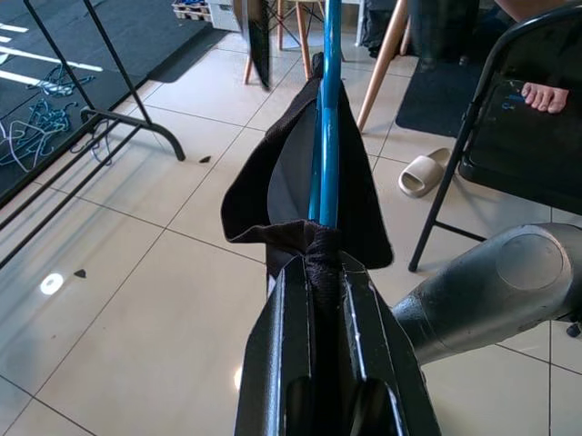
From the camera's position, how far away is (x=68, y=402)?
2.814 ft

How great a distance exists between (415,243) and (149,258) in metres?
0.799

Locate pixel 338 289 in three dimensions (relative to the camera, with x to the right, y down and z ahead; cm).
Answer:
(1.1, 1.7, 8.6)

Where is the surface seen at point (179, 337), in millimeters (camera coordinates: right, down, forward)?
(-292, 315, 946)

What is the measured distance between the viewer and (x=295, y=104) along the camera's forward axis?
169mm

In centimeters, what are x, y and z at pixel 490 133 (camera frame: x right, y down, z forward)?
(43.6, -18.0, 80.4)

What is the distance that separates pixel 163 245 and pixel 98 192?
37.2 cm

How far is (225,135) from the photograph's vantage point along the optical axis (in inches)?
58.23

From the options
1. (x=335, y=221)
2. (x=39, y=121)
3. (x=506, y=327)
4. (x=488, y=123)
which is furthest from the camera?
(x=39, y=121)

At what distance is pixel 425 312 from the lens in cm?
37.4

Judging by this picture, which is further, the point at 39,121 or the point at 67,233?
the point at 39,121

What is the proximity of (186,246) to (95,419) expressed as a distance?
0.491 m

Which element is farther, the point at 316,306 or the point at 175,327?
the point at 175,327

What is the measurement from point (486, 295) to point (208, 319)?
786mm

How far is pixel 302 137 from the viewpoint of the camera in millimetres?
163

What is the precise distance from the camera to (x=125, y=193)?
1.288m

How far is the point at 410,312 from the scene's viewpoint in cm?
39.2

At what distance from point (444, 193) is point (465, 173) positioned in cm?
9.0

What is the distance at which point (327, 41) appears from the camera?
144 millimetres

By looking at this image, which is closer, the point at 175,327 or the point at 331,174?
the point at 331,174

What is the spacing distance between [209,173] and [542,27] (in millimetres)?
1060

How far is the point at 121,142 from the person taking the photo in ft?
4.534

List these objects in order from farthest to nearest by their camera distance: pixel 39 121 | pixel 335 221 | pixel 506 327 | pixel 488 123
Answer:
pixel 39 121 → pixel 488 123 → pixel 506 327 → pixel 335 221
